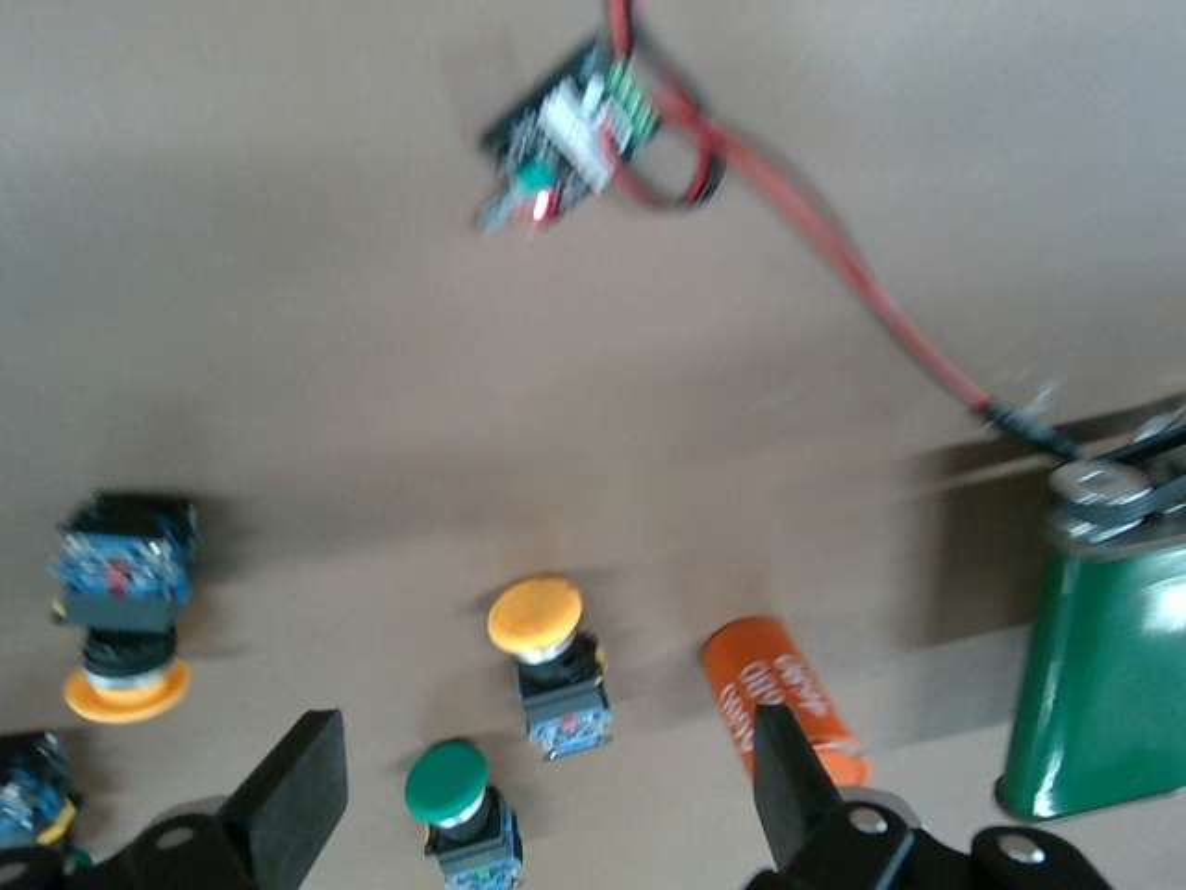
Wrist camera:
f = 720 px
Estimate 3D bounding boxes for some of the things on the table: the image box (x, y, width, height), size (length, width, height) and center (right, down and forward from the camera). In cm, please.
1. yellow push button: [63, 658, 128, 67], [3.9, 1.0, 3.4], [-17.8, 9.0, 27.6] cm
2. yellow push button: [487, 575, 97, 81], [3.9, 1.3, 3.2], [-2.4, 6.8, 29.5] cm
3. green push button: [404, 742, 85, 83], [3.8, 1.2, 3.4], [-6.7, 15.1, 32.5] cm

